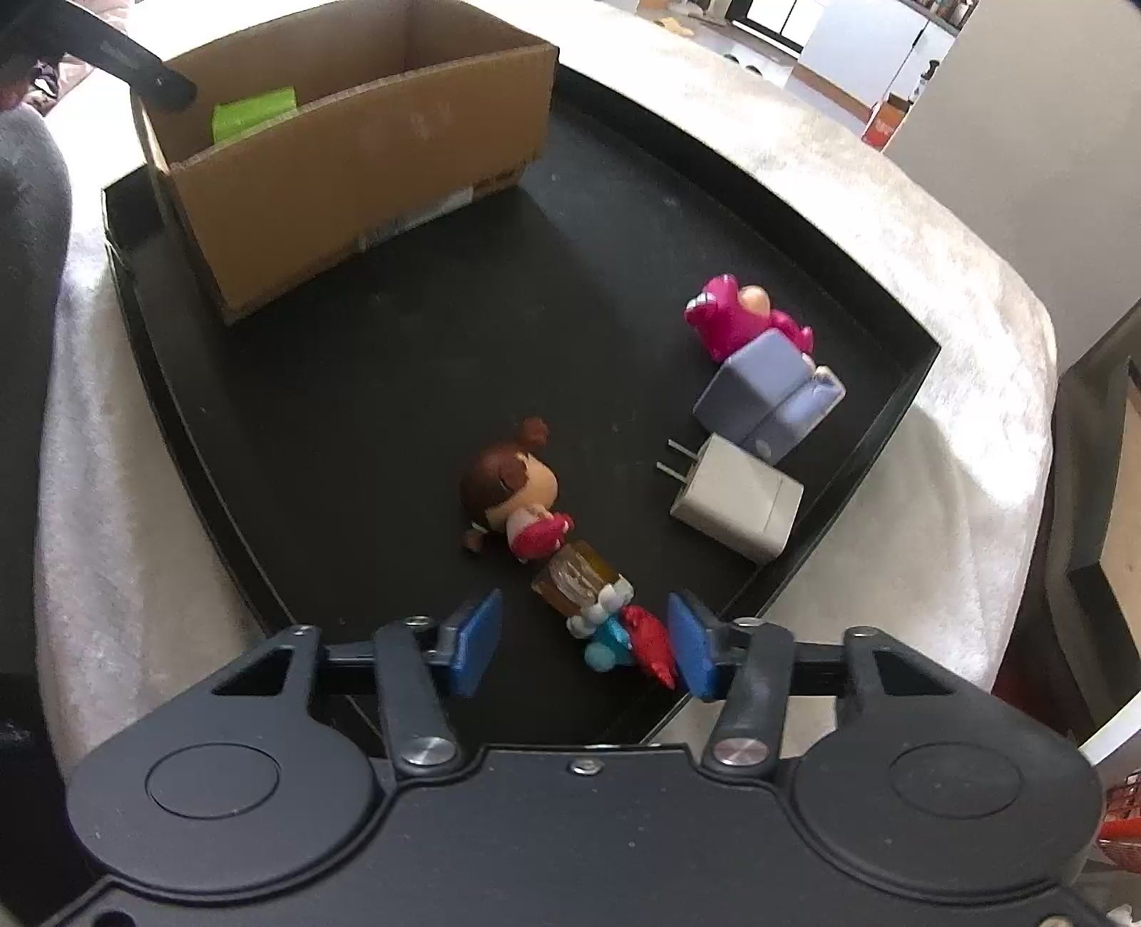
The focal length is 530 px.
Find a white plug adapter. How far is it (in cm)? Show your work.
Pixel: (737, 507)
Edges: (705, 533), (749, 454)
Size in the image = sqrt((749 - 705)^2 + (533 - 454)^2) = 90 px
Real size: about 3.4 cm
Distance from the camera = focal length * real size / size in the image = 530 * 3.4 / 90 = 20.0 cm
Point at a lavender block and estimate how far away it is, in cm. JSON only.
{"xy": [766, 396], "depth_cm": 18.4}
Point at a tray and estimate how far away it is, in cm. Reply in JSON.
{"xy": [356, 370], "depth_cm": 19.5}
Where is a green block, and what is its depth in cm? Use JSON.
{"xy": [254, 117], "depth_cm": 17.7}
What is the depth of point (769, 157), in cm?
38.6
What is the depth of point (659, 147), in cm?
29.6
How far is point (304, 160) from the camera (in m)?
0.147
